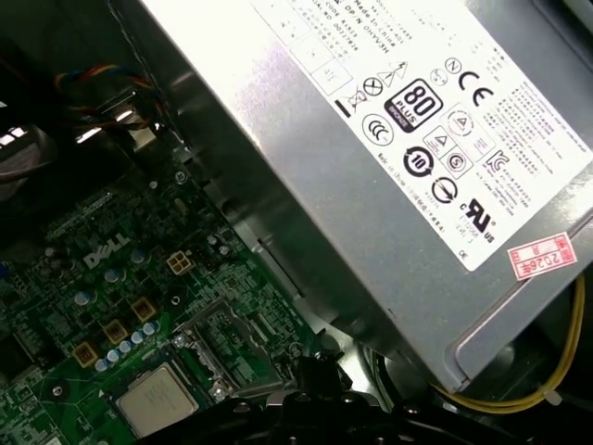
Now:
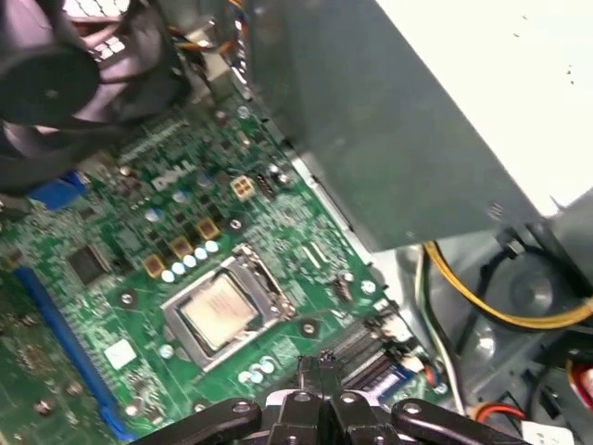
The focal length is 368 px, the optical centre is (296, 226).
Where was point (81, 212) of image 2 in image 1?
[3, 298]
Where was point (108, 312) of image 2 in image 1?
[37, 408]
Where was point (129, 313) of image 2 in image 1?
[60, 407]
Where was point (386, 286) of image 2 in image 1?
[340, 353]
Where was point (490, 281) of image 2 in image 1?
hidden
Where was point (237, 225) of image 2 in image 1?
[178, 301]
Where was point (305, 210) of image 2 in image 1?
[250, 280]
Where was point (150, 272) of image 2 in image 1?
[81, 362]
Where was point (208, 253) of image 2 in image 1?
[146, 336]
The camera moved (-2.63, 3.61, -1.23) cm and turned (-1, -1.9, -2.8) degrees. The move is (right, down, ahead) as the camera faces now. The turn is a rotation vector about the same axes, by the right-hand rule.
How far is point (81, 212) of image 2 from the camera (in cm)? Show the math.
Same point in image 1: (3, 298)
Lens distortion: small
Corrected for the turn = (3, 298) rotated by (1, 1.9, 2.8) degrees = (20, 276)
Disparity in y = 276 − 212 = 64 px
Pixels from centre = 276 − 226 = 50 px
Depth = (focal length × move down − pixels from centre × move ahead) / disparity = (368 × 3.61 − 50 × (-1.23)) / 64 = (1328.48 − (-61.5)) / 64 = 1389.98 / 64 = 21.7 cm
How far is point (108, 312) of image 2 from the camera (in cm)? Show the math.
Same point in image 1: (37, 408)
Lens distortion: small
Corrected for the turn = (37, 408) rotated by (1, 1.9, 2.8) degrees = (49, 384)
Disparity in y = 384 − 312 = 72 px
Pixels from centre = 384 − 226 = 158 px
Depth = (focal length × move down − pixels from centre × move ahead) / disparity = (368 × 3.61 − 158 × (-1.23)) / 72 = (1328.48 − (-194.34)) / 72 = 1522.82 / 72 = 21.2 cm
